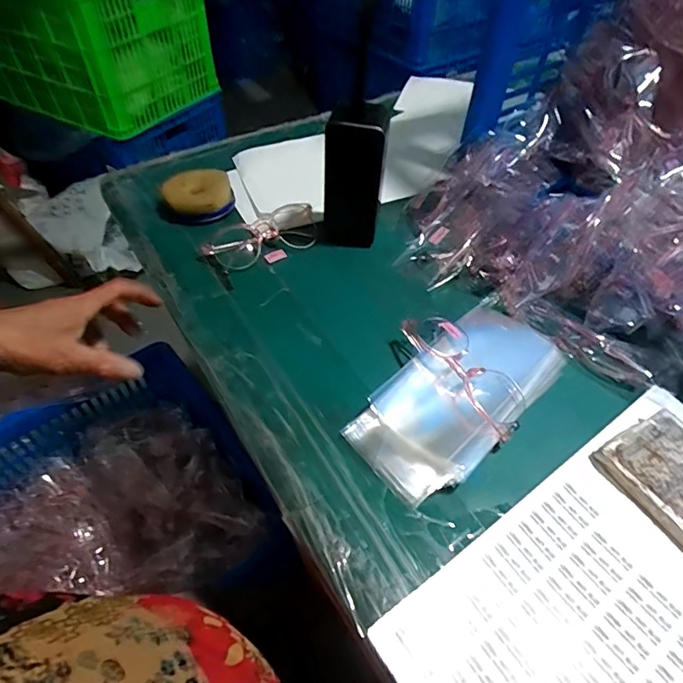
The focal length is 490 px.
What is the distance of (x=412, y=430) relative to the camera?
361 mm

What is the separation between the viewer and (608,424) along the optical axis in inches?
14.88

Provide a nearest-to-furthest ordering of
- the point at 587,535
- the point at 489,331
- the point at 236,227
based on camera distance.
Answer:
the point at 587,535 < the point at 489,331 < the point at 236,227

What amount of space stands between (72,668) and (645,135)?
0.660 metres

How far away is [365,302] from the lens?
473mm

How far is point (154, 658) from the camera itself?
280 millimetres

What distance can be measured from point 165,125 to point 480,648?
4.900ft

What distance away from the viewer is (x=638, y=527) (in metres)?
0.328

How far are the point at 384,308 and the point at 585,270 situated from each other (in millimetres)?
191

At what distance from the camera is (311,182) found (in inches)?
26.48

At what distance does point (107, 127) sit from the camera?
1357 mm

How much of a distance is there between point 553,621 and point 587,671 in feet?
0.089

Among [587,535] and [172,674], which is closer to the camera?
[172,674]

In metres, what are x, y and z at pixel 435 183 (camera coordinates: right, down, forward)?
(0.104, -0.174, 0.539)

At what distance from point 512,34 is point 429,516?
46.5cm

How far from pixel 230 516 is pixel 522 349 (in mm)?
557

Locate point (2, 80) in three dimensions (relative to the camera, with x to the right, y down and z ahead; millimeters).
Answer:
(-990, -762, 1433)

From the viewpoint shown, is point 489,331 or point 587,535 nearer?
point 587,535

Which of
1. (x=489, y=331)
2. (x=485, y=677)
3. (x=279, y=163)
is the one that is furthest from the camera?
(x=279, y=163)

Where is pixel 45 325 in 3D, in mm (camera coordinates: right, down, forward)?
(-233, -12, 386)

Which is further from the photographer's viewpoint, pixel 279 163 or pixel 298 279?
pixel 279 163

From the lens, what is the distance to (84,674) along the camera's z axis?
0.244 meters

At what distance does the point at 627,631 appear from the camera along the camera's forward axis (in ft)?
0.936
